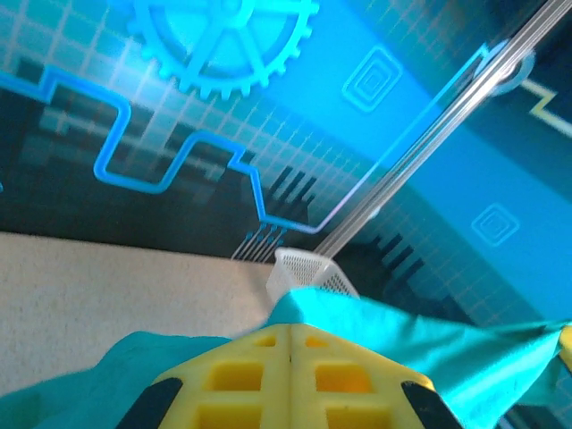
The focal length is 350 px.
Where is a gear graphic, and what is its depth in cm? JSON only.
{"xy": [225, 46], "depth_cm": 52.7}
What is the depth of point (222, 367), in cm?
7.0
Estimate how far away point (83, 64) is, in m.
0.458
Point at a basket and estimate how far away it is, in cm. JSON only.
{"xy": [298, 268], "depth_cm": 94.8}
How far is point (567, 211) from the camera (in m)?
0.670
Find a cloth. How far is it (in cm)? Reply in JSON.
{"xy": [523, 366], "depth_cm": 26.0}
